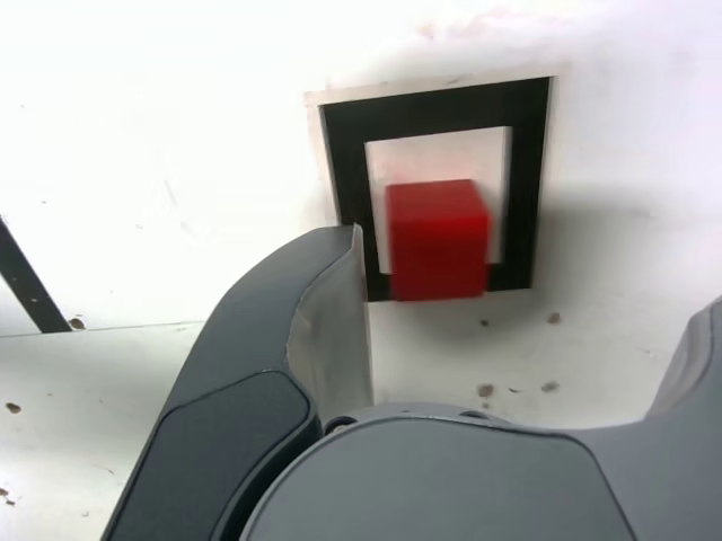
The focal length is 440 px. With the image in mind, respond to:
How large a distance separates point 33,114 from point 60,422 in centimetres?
22.0

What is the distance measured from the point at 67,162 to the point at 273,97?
4.11 inches

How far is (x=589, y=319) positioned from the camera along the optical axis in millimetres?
245

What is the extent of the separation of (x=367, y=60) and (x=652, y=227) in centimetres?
15.8

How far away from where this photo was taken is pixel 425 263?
0.180 m

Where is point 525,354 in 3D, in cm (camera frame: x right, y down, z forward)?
(9.9, 4.9, 26.0)

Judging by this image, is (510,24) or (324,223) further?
(324,223)

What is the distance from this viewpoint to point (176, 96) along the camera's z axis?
18.7 centimetres

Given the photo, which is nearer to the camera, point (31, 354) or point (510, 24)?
point (510, 24)

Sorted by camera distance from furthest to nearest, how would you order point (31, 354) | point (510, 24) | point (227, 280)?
point (31, 354) > point (227, 280) > point (510, 24)

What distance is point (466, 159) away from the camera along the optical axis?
198 millimetres

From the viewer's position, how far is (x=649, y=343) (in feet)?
0.829

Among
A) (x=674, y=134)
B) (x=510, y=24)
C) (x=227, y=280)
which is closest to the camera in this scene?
(x=510, y=24)

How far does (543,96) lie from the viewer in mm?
183

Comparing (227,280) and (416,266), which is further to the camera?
(227,280)

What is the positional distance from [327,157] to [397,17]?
63mm

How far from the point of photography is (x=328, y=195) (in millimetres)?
209

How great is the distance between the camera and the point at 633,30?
0.169 m

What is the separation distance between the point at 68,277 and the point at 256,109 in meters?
0.146

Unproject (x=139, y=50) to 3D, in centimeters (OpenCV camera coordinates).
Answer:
(-8.9, -9.0, 17.7)

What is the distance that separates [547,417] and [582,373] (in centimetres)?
4.3

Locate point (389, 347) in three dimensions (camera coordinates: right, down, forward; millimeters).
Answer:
(19, 45, 260)

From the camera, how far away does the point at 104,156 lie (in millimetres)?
202
